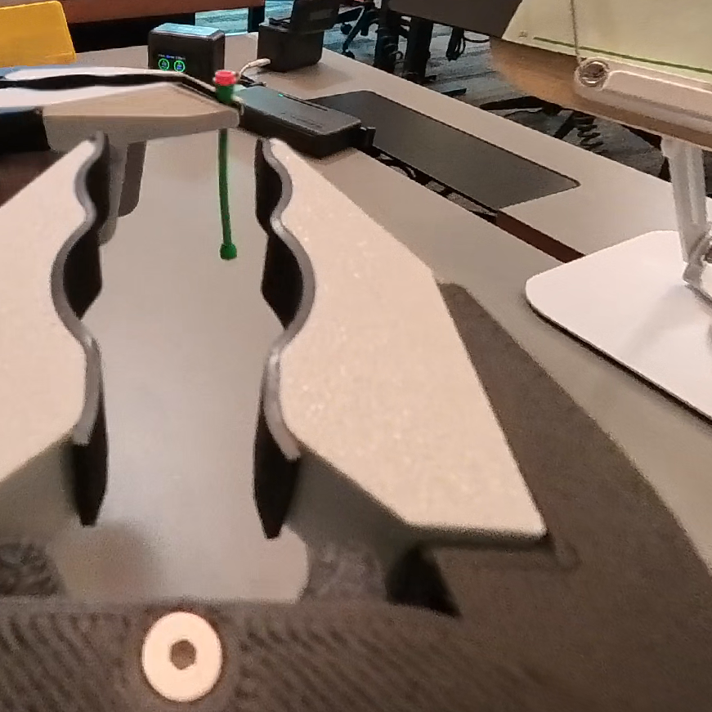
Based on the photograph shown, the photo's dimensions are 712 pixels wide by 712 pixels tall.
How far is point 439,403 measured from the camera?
0.273 feet

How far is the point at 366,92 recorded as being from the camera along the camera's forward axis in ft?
2.22

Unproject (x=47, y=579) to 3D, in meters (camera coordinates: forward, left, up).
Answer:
(0.059, 0.028, -0.019)

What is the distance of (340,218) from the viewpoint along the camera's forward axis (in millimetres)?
107

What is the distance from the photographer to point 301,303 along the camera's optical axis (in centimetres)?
9.8

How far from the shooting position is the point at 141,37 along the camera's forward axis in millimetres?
803

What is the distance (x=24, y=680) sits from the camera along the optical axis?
51mm

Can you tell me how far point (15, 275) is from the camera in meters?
0.08

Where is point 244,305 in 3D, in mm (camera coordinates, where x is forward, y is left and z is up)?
(369, 65, 31)

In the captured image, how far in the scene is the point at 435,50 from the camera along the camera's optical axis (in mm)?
3260

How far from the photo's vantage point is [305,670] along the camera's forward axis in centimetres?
5.7
